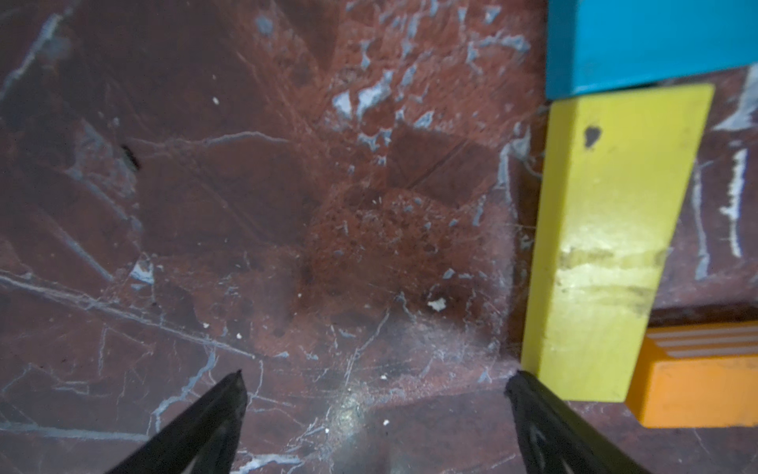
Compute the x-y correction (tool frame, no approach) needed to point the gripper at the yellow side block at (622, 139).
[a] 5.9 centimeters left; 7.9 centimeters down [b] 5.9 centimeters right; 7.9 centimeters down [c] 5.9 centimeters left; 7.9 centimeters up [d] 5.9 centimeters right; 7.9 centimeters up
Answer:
d
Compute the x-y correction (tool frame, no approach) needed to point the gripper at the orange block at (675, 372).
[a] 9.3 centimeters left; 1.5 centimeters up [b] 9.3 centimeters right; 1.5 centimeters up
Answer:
b
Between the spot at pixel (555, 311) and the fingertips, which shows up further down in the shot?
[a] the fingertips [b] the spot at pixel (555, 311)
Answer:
a
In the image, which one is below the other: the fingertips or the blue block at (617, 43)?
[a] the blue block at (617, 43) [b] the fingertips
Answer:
b
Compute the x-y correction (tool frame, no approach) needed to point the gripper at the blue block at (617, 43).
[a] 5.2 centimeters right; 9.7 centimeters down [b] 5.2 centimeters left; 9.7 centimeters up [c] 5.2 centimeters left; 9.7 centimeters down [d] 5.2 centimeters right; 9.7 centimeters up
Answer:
d
